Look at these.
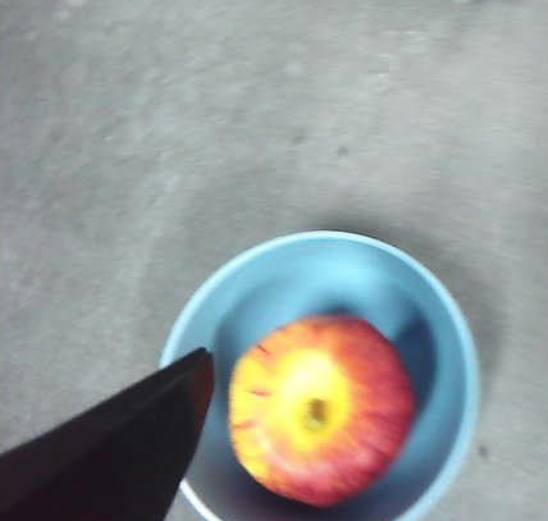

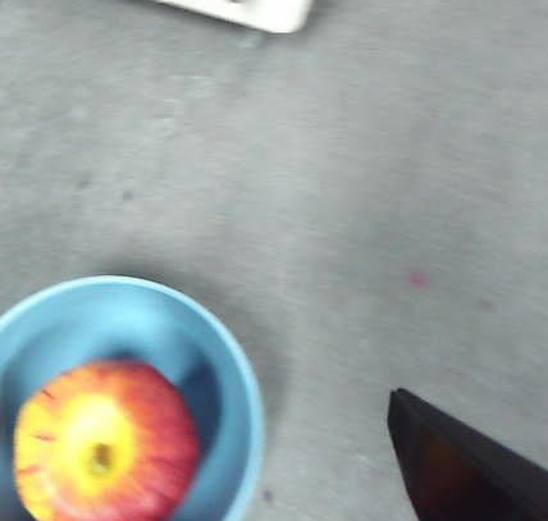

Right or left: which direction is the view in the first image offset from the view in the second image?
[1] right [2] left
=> [2] left
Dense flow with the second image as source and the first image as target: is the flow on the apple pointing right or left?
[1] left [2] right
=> [2] right
